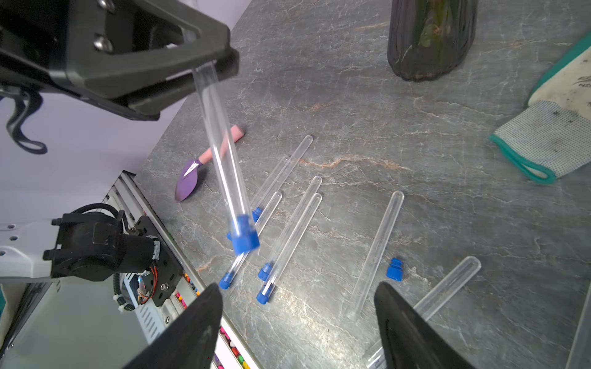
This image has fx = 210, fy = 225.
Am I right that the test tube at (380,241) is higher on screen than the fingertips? yes
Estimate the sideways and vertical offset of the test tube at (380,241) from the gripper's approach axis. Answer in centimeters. 9.9 right, 8.6 down
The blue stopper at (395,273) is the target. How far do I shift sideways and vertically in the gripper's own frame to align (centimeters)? 10.7 right, 10.1 down
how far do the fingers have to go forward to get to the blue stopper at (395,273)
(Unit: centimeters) 9.9
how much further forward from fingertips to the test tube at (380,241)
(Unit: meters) 0.131
